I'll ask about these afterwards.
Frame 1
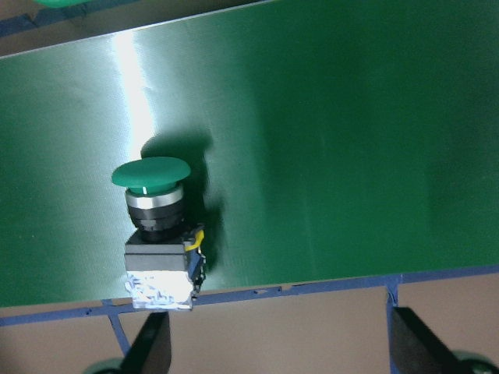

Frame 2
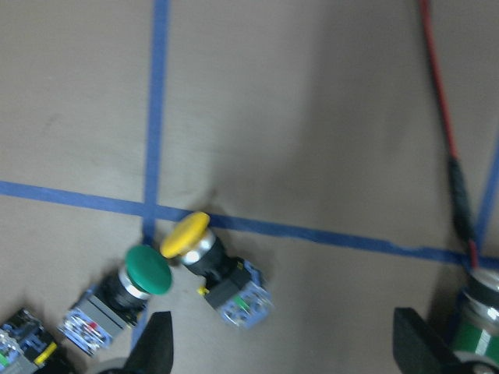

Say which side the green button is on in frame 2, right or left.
left
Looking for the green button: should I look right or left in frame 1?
left
